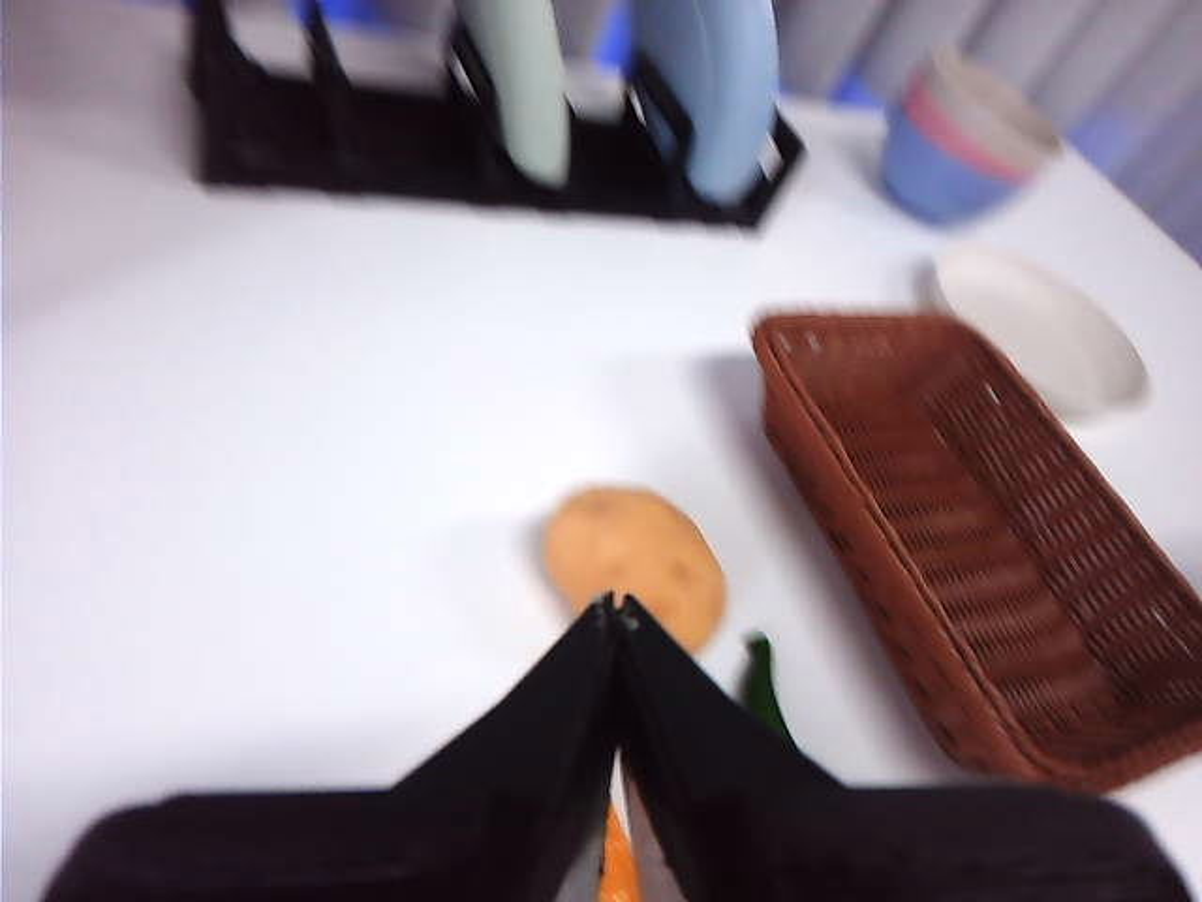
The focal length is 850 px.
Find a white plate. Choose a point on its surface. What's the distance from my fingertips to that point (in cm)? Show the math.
Where the fingertips would meet: pixel (614, 624), depth ≈ 13.3 cm
White plate: pixel (1047, 329), depth ≈ 74.4 cm
Forward = object depth - fingertip depth = 74.4 - 13.3 = 61.1 cm
Right of the fingertips ≈ 37.5 cm
Down from the fingertips ≈ -13.3 cm
Straight-line distance = √(forward² + right² + down²) = √(61.1² + 37.5² + (-13.3)²) = 72.9 cm
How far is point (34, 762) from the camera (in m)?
0.286
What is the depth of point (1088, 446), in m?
0.645
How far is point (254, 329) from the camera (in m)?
0.435
